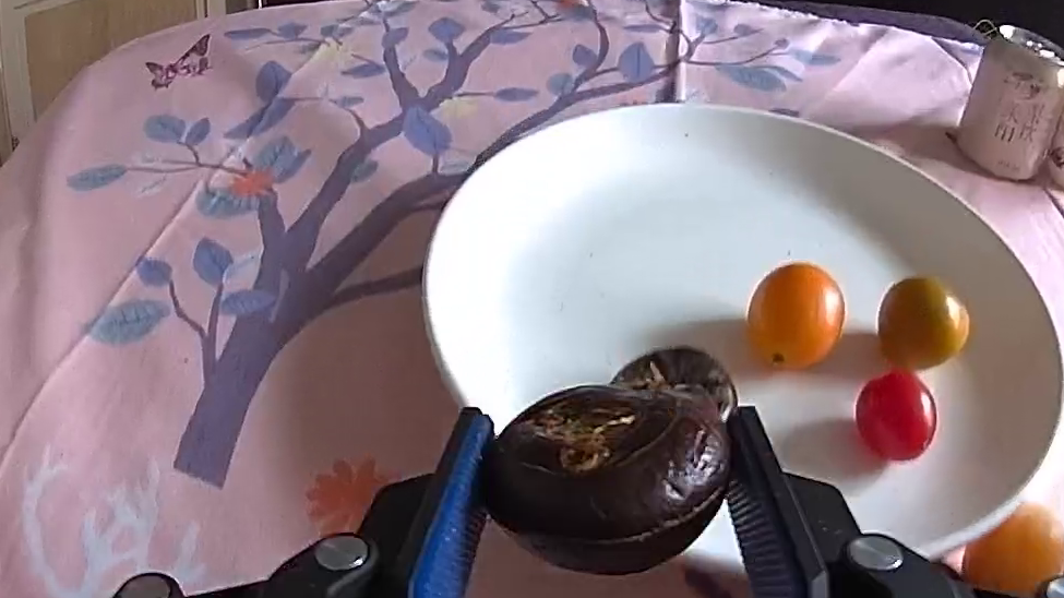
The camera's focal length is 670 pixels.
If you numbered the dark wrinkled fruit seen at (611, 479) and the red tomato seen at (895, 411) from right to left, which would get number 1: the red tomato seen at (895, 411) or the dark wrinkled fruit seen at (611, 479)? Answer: The red tomato
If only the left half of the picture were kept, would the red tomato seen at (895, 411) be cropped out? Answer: Yes
